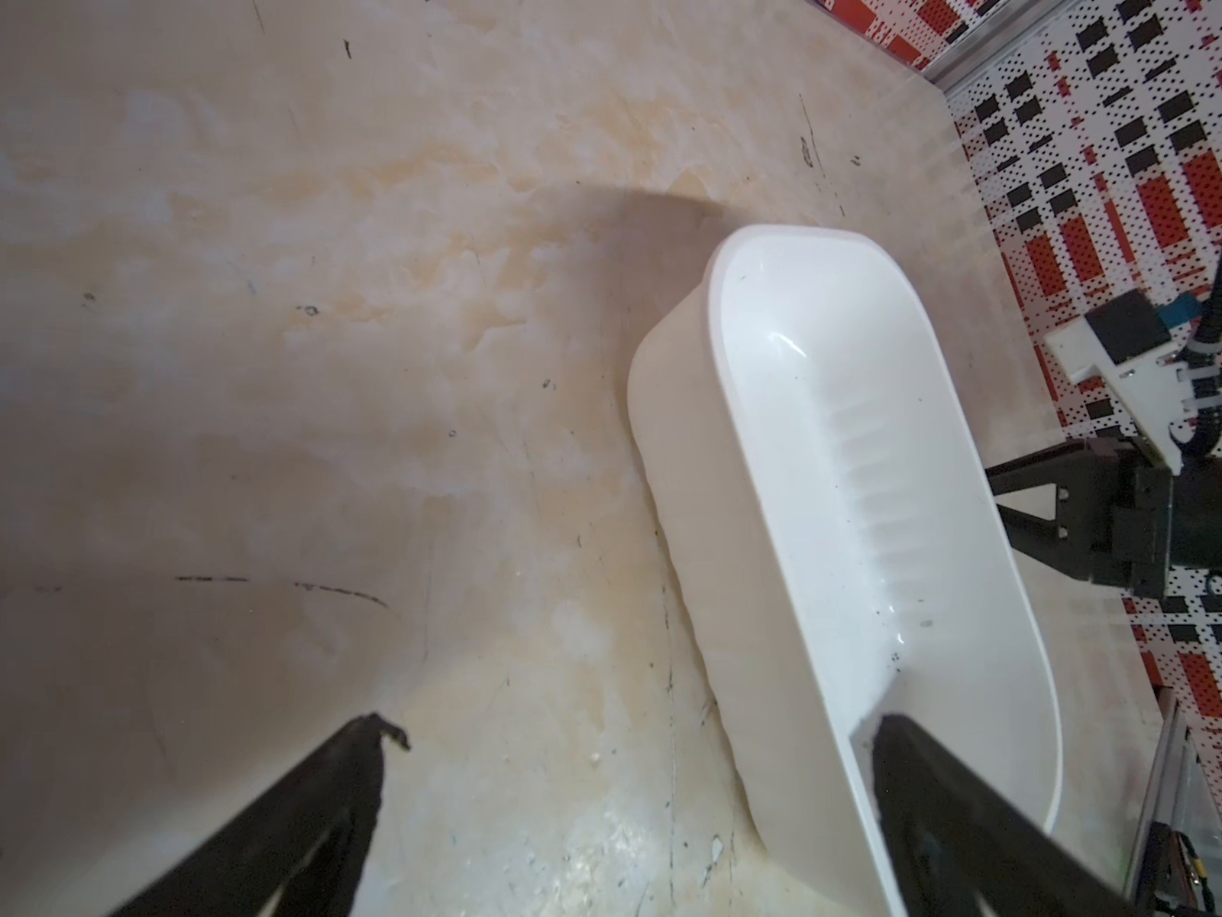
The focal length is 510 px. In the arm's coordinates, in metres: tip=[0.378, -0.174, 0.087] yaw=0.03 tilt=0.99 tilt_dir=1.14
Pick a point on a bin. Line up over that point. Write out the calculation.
Bin: pixel (835, 478)
Where the gripper would land: (477, 715)
Offset right in the image ~ 0.191 m
Offset up in the image ~ 0.103 m
Image right, in the arm's axes = (cos(yaw), sin(yaw)) = (cos(0.03), sin(0.03)) = (1.000, 0.030)
Image up, in the arm's axes = (-sin(yaw), cos(yaw)) = (-0.030, 1.000)
Move = offset right * image right + offset up * image up = 0.191 * (1.000, 0.030) + 0.103 * (-0.030, 1.000) = (0.188, 0.109) m
Target = tip + move = (0.378, -0.174) + (0.188, 0.109) = (0.566, -0.065) m
Distance to move = sqrt(0.188**2 + 0.109**2) = 0.217 m
Lined up already (within 0.02 m)? 0.217 >= 0.02, so no
